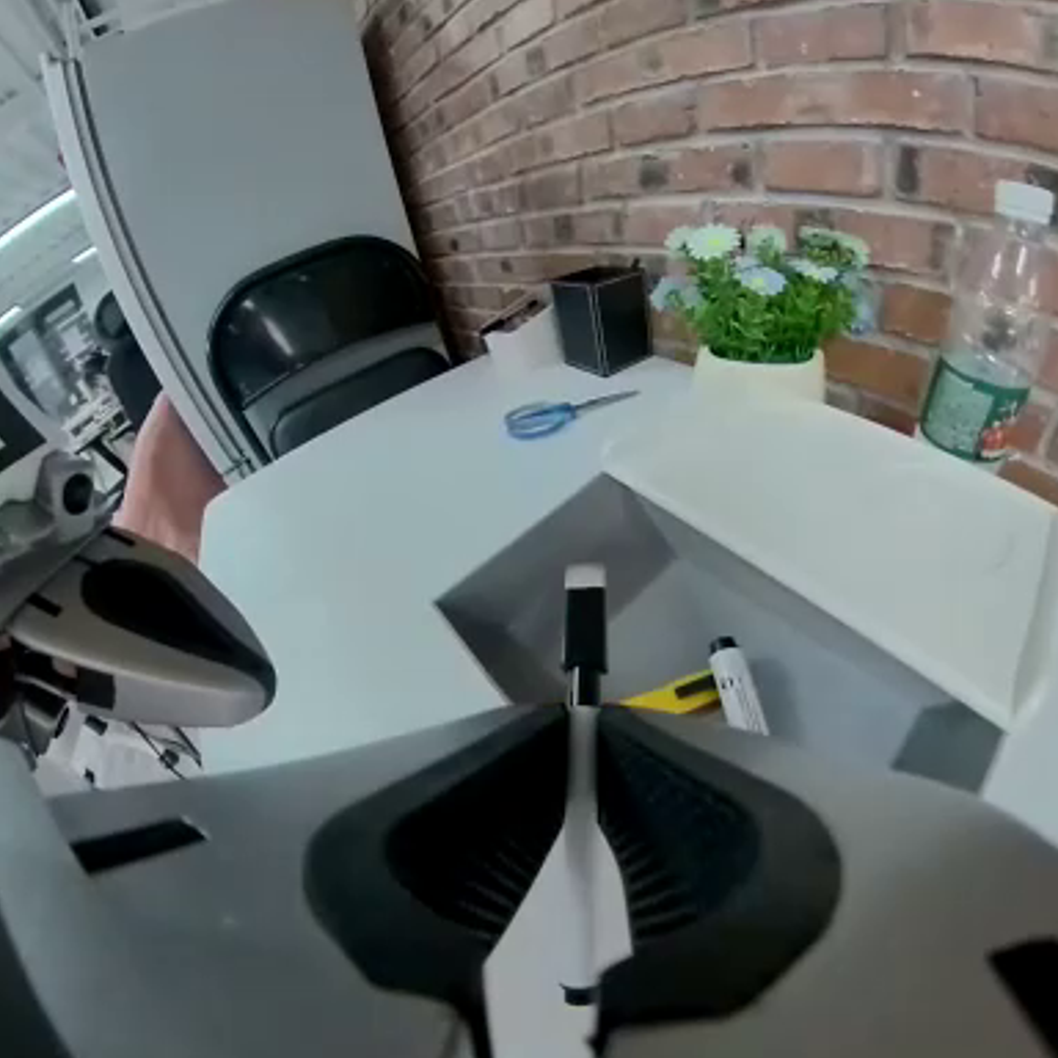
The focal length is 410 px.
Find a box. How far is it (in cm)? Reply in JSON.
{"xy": [602, 307], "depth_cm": 45.8}
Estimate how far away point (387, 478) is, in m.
0.417
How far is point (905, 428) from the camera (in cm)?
34.6
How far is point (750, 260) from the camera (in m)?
0.301
